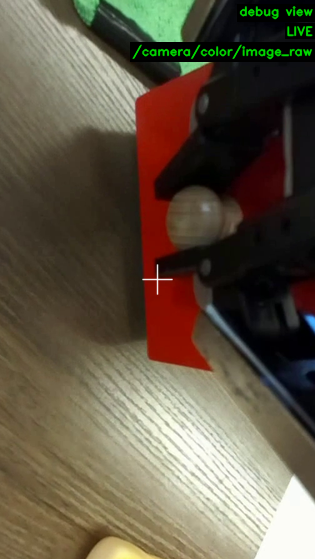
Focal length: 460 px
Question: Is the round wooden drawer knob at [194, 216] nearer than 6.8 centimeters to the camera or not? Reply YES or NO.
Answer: NO

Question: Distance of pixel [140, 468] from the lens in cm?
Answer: 23.4 centimeters

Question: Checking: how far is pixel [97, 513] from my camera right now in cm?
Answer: 21.8 centimeters

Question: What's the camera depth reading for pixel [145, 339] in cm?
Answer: 23.4 centimeters

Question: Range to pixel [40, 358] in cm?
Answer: 19.7 centimeters

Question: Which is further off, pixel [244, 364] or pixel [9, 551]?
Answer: Pixel [9, 551]

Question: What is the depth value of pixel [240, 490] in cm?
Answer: 28.3 centimeters

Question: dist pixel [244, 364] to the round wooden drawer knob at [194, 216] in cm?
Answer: 6.5 centimeters

